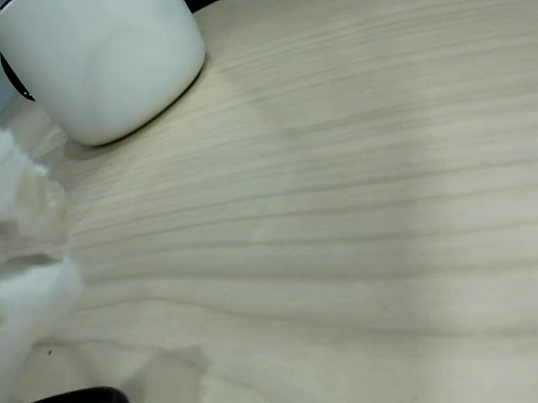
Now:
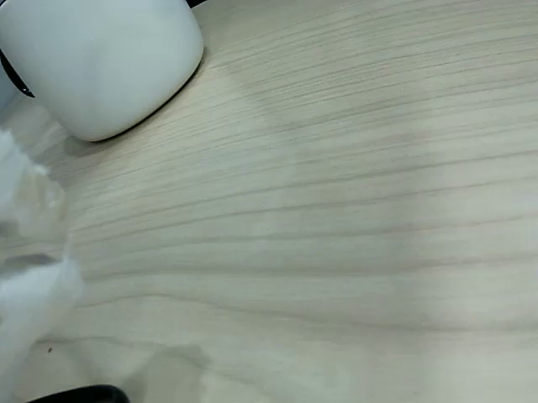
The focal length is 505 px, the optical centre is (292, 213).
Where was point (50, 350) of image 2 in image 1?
[49, 353]
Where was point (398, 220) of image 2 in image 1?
[399, 227]
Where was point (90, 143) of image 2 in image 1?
[90, 147]
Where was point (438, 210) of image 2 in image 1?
[438, 217]
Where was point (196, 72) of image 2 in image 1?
[197, 77]
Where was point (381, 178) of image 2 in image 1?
[381, 185]
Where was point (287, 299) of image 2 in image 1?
[288, 304]
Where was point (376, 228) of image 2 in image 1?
[376, 235]
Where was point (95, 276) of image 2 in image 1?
[94, 279]
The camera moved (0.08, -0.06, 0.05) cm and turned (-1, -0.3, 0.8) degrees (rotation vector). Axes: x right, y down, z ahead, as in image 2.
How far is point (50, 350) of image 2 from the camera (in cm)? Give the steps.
Match in image 1: (49, 353)
Lens distortion: too large to triangulate
Estimated depth ≈ 12.1 cm
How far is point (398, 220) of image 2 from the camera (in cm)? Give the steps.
Match in image 1: (399, 227)
Lens distortion: small
Corrected for the turn = (399, 227) rotated by (1, 0.3, -0.8) degrees = (402, 217)
Shift in x = 402 - 398 = 4 px, too small to triangulate
Estimated depth ≈ 9.6 cm
